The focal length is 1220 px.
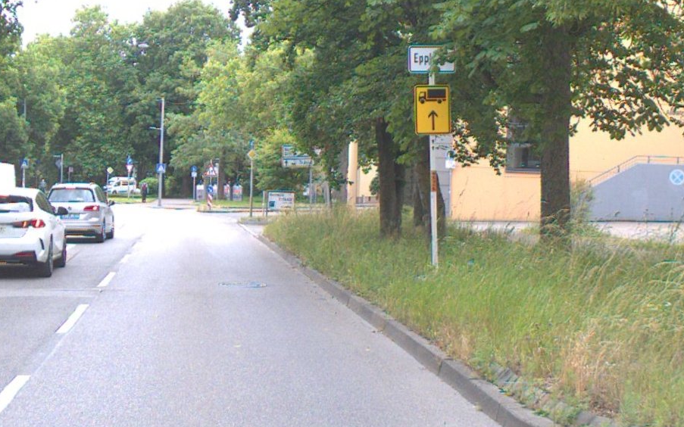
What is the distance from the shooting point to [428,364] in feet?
36.7

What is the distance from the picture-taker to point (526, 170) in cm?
5193

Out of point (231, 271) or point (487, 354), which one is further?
point (231, 271)

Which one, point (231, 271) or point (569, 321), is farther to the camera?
point (231, 271)

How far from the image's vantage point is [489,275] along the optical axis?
11819 mm

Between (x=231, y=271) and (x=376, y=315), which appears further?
(x=231, y=271)

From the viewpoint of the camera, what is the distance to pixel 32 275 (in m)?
19.6

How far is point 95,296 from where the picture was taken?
675 inches

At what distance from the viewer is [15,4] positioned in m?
40.0

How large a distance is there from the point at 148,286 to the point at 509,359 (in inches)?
407

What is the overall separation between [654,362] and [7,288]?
12.5m

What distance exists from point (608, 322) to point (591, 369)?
0.86 meters

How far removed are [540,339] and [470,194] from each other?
42.9 m

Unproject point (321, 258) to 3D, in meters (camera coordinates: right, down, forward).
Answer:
(-0.38, 0.77, 22.07)

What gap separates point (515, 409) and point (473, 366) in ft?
5.99

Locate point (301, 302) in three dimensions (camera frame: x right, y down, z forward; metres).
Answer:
(-0.57, 1.17, 16.94)

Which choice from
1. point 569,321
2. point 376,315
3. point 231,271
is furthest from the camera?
point 231,271

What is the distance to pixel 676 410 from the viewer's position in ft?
23.8

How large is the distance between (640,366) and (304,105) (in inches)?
750

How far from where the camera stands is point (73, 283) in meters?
19.2

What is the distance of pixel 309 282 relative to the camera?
20.6 meters

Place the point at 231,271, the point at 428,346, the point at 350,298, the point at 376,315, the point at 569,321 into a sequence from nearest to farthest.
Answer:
the point at 569,321 < the point at 428,346 < the point at 376,315 < the point at 350,298 < the point at 231,271

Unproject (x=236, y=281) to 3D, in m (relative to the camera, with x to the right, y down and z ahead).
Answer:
(-1.77, 1.09, 20.54)
